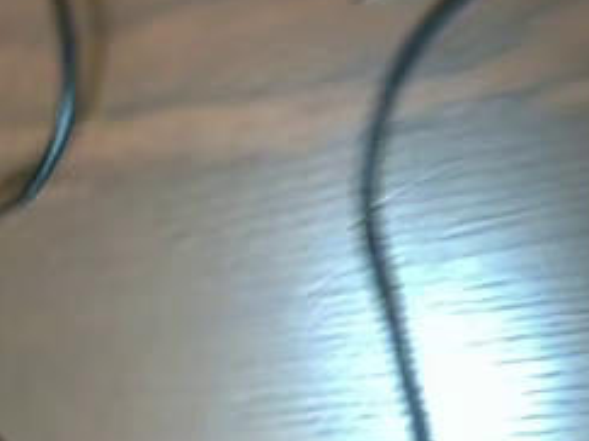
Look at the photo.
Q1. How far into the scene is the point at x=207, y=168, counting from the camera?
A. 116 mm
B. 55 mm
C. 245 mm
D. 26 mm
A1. C

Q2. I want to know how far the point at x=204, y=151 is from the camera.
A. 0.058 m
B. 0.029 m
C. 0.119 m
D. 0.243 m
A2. D

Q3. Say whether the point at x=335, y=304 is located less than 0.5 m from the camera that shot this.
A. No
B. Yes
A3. B

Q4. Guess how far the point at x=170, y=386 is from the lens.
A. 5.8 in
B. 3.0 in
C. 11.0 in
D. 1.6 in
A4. C

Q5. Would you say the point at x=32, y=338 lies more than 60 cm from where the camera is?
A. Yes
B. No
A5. B

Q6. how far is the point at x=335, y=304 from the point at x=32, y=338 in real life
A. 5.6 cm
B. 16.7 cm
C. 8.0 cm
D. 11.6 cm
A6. D

